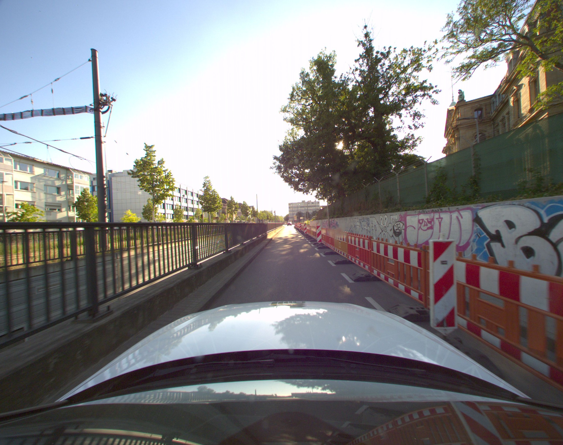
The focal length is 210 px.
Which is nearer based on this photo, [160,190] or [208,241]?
[208,241]

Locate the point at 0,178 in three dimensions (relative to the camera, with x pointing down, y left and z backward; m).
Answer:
(-6.09, 41.52, -30.66)

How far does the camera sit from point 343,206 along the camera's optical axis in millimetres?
24761

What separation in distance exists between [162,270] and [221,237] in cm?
322

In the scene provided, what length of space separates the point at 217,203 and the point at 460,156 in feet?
70.1

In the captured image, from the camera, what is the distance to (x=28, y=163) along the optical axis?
1337 inches

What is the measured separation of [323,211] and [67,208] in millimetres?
48080

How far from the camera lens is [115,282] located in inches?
101

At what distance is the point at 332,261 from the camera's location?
26.0ft

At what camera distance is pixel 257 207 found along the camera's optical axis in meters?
60.0

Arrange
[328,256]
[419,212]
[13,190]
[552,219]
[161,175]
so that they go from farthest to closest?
[13,190], [161,175], [328,256], [419,212], [552,219]

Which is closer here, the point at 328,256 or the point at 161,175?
the point at 328,256

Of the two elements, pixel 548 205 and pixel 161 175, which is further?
pixel 161 175

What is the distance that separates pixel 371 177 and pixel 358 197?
3.60m

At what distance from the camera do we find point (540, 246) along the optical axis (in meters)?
3.96

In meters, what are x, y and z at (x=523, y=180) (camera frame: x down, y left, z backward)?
(-1.09, -6.42, -5.68)

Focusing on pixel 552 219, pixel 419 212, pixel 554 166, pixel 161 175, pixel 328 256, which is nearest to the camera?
pixel 552 219

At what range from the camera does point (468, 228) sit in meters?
5.53

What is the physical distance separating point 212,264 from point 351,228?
12.7 meters

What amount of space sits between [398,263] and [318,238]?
8859 mm

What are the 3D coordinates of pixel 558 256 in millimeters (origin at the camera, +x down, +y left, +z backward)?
(611, -4806, -3714)

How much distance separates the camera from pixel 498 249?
4.77 metres

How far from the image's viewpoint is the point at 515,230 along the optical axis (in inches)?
174
